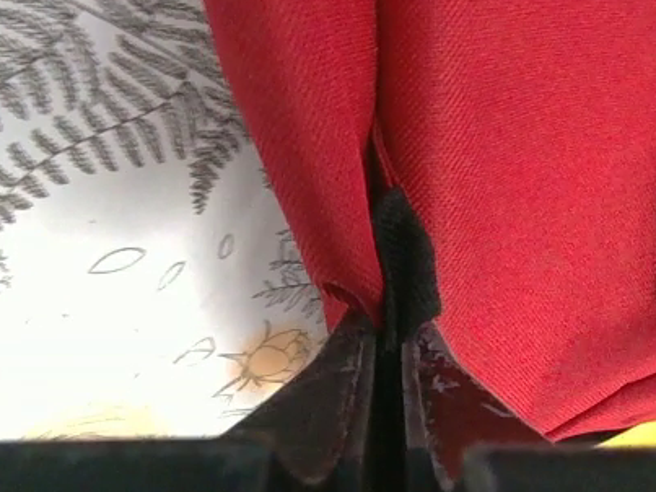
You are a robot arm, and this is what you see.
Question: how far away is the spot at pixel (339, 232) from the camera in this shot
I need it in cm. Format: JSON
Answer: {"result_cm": 13.2}

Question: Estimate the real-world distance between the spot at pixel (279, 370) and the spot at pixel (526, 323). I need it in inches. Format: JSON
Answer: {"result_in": 2.8}

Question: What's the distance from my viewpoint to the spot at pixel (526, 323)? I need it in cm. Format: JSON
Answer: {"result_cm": 18.5}

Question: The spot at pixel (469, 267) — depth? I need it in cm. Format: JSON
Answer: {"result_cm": 16.8}

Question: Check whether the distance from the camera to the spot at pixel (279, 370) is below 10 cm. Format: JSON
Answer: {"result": false}

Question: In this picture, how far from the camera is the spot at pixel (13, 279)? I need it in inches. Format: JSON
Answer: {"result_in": 6.1}

